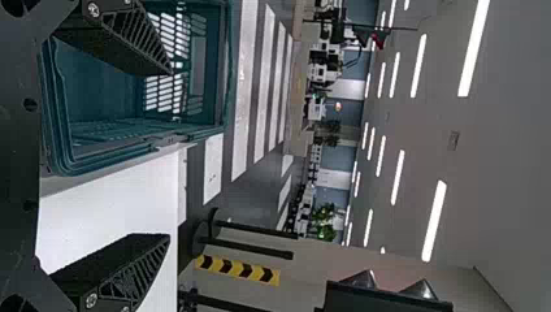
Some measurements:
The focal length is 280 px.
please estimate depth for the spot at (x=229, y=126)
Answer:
119.3 inches or so.
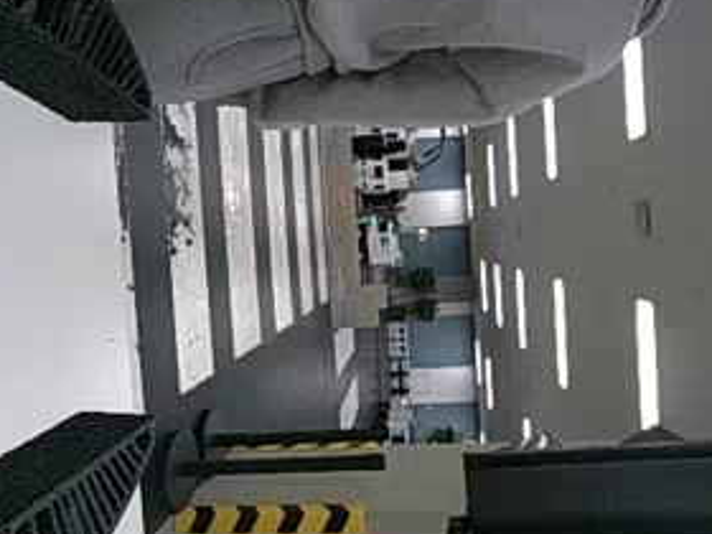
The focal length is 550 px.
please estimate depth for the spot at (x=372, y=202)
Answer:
397.5 inches or so.
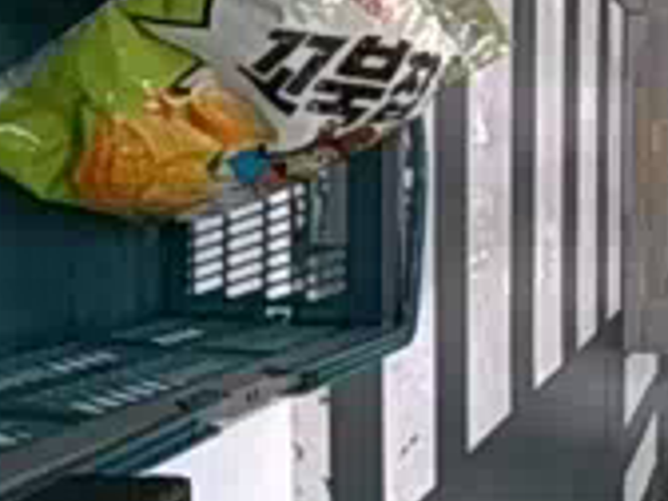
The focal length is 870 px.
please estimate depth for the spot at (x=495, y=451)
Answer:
143.0 inches or so.
